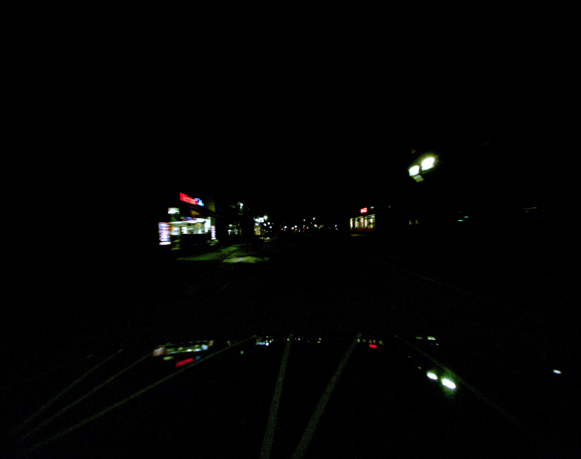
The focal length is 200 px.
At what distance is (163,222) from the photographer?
451 inches

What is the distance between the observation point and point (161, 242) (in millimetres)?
11116

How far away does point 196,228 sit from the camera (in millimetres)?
18510

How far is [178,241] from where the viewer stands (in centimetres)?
1306

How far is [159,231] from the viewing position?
11.1 m

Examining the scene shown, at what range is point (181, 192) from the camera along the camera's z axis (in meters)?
13.4

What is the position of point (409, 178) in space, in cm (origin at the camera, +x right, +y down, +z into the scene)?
(1312, -591, 2276)

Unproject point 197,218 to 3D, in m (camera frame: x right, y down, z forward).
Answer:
(-7.27, -0.99, 15.70)

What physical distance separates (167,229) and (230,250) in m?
6.34

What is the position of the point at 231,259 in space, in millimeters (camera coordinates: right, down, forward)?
(-3533, 1632, 11904)

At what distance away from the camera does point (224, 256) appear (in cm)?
1318

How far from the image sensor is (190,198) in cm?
1459

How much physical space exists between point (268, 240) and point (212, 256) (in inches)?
445

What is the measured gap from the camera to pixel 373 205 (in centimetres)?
1499
